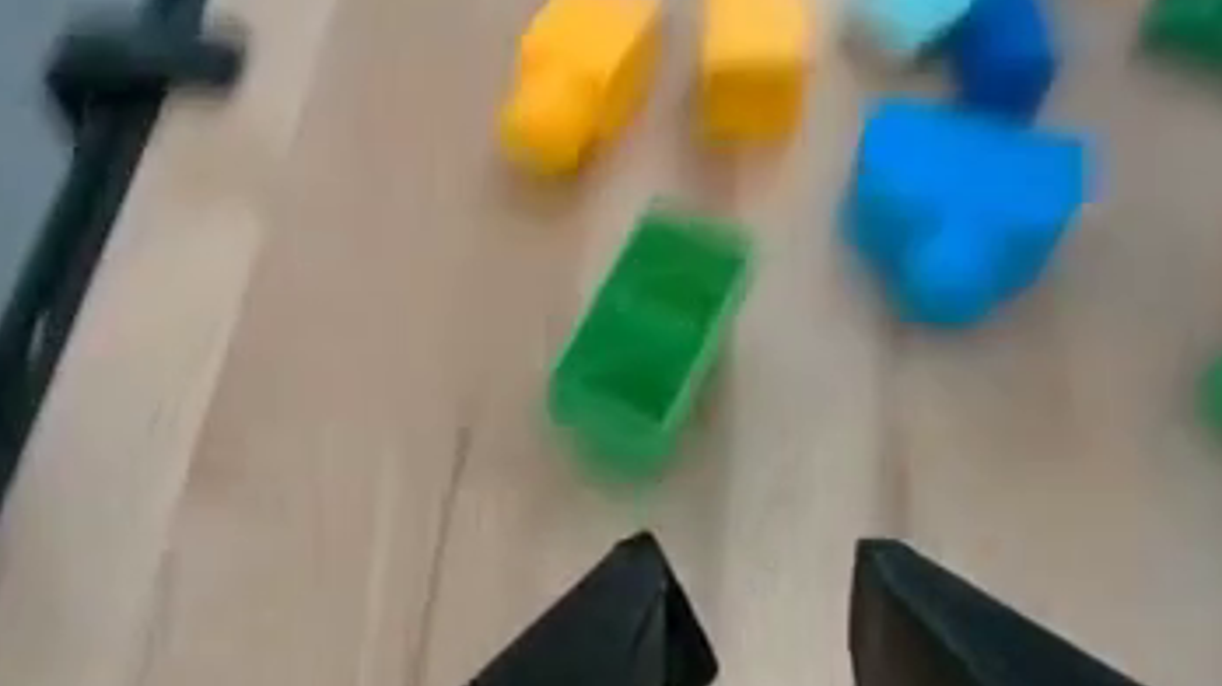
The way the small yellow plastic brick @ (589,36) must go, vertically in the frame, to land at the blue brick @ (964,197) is down.
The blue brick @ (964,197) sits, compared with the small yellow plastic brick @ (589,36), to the right in the photo.
